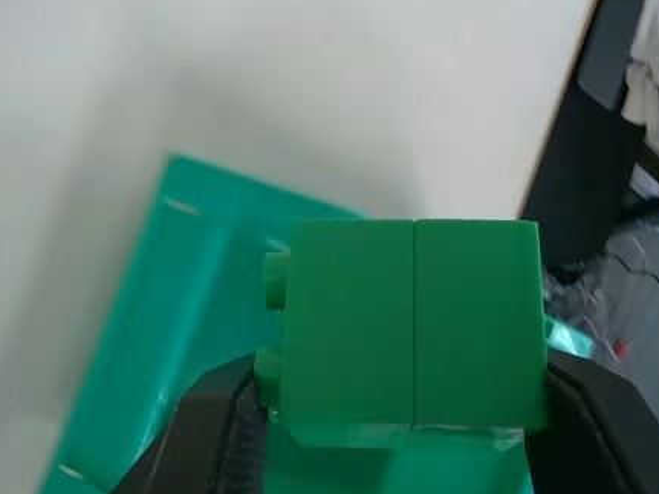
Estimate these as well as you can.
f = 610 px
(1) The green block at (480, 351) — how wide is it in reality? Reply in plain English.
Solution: A grasp on the green block at (480, 351) requires a jaw opening of about 19mm.
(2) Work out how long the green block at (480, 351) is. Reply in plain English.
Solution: The actual length of the green block at (480, 351) is close to 33mm.
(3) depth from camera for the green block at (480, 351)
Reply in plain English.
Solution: The green block at (480, 351) has a depth from the camera of 89mm.
